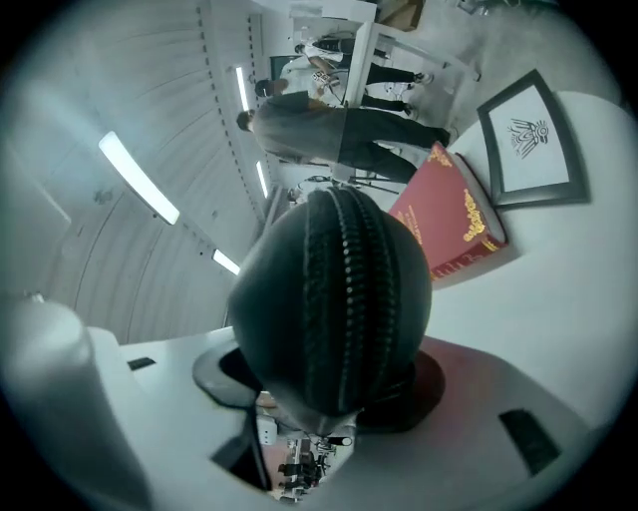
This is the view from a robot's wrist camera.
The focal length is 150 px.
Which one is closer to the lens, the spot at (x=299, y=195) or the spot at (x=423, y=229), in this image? Looks like the spot at (x=423, y=229).
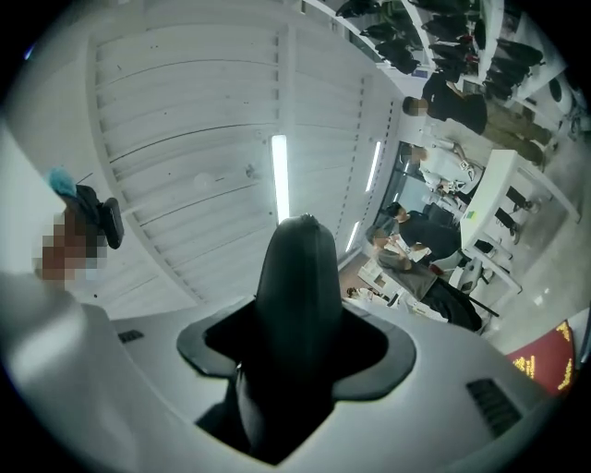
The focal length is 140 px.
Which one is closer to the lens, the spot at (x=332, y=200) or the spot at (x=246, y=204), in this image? Looks like the spot at (x=246, y=204).
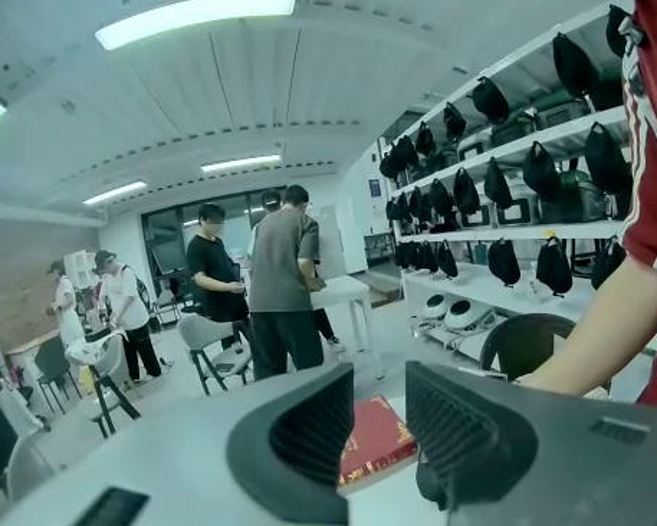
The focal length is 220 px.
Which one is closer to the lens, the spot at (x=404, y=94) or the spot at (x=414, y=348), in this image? Looks like the spot at (x=414, y=348).
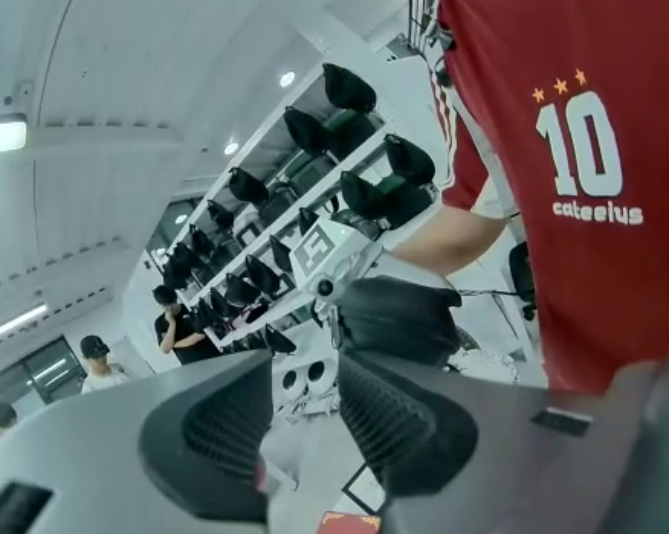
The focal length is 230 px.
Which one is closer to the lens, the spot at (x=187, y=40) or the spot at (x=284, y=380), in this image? Looks like the spot at (x=187, y=40).
